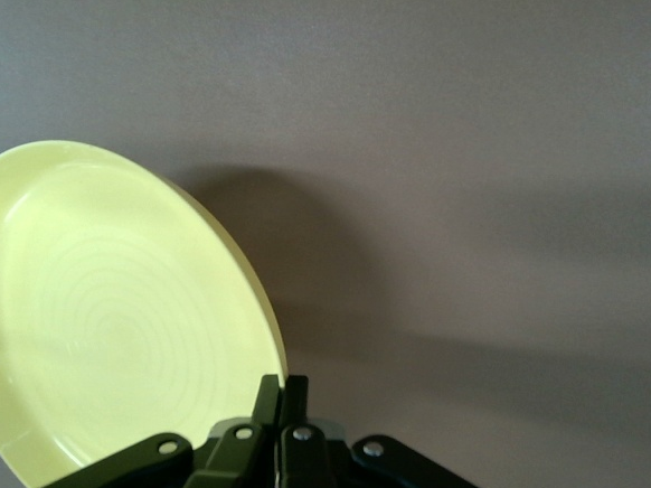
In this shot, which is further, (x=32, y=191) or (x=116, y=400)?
(x=116, y=400)

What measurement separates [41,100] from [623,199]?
307 mm

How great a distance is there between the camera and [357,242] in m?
0.216

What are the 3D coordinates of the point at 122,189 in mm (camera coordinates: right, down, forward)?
(-83, -22, 175)

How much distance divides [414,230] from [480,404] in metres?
0.096

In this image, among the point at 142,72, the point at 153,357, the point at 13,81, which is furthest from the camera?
the point at 13,81

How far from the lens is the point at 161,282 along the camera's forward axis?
0.185 m

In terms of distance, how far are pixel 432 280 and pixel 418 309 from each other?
1.7cm

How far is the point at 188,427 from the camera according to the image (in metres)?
0.198

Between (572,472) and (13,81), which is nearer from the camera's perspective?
(572,472)

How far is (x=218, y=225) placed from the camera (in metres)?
0.163

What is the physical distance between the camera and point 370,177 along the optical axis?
0.677ft

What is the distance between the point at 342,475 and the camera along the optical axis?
10.9 cm

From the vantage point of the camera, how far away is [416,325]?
21.8cm

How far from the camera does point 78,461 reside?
222 mm

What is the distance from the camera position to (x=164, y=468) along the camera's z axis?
10.2cm

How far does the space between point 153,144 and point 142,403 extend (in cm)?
13.5

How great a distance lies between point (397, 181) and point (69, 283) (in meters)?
0.162

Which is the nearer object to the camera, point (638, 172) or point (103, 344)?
point (638, 172)

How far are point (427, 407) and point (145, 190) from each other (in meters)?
0.174

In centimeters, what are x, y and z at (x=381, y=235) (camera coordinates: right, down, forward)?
(2.7, -0.4, 21.2)

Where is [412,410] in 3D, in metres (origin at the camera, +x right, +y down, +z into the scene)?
(0.046, 0.088, 0.230)

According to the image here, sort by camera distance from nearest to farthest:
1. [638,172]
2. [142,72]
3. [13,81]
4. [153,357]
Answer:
[638,172]
[153,357]
[142,72]
[13,81]
